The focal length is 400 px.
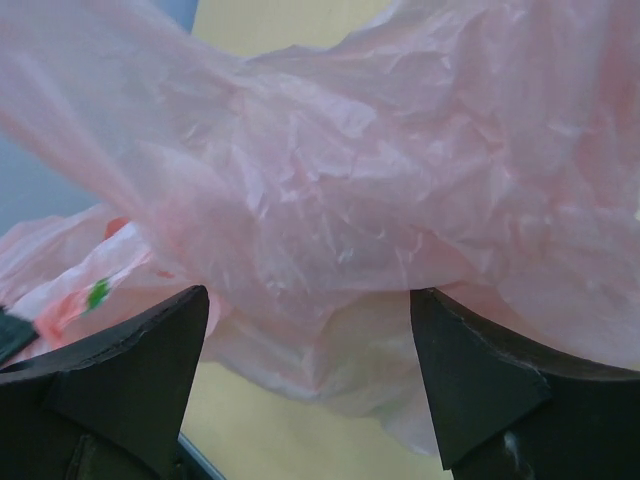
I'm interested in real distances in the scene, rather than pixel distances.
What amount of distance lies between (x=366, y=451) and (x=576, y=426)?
0.960 ft

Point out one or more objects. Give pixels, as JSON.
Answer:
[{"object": "bag", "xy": [400, 180]}]

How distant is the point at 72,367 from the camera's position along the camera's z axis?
7.5cm

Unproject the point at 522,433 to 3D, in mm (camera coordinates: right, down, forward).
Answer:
(34, 33, 67)

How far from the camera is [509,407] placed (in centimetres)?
7.1

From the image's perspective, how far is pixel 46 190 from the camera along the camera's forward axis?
0.539m

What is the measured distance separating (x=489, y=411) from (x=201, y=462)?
1.477 feet

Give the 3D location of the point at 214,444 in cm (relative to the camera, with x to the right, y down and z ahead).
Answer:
(-11.9, 22.3, 43.3)

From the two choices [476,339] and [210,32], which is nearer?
[476,339]

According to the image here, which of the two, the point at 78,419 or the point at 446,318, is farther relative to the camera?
the point at 446,318

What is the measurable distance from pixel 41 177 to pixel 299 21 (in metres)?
0.401

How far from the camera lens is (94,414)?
7.5 centimetres

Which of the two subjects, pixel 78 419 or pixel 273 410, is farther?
pixel 273 410

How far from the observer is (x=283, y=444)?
1.207ft

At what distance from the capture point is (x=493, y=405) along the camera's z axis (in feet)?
0.257

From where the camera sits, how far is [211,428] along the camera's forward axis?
1.441 feet

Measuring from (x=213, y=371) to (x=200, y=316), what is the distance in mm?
342

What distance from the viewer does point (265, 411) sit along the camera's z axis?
0.388 m
